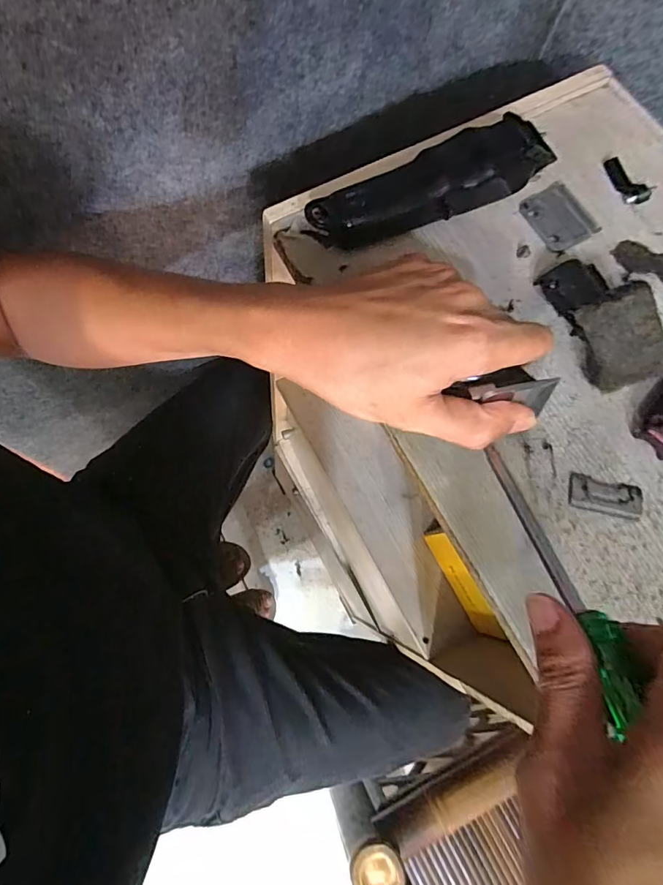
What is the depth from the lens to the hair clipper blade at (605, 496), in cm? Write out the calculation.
Edge pixels: (568, 488), (643, 505)
Real span parallel to the image plane ~ 4.7 cm
Span in pixels = sqrt((643 - 568)**2 + (505 - 488)**2) = 77 px
Focal length ~ 470 px
Distance from the camera = focal length * real span / span in pixels = 470 * 4.7 / 77 = 28.7 cm
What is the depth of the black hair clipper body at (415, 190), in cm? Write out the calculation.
Edge pixels: (320, 242), (542, 136)
Real span parallel to the image plane ~ 17.0 cm
Span in pixels = sqrt((542 - 320)**2 + (242 - 136)**2) = 246 px
Distance from the camera = focal length * real span / span in pixels = 470 * 17.0 / 246 = 32.5 cm
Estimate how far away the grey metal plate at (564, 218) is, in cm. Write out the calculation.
Edge pixels: (538, 192), (579, 244)
Real span parallel to the image plane ~ 4.8 cm
Span in pixels = sqrt((579 - 538)**2 + (244 - 192)**2) = 66 px
Distance from the camera = focal length * real span / span in pixels = 470 * 4.8 / 66 = 34.2 cm
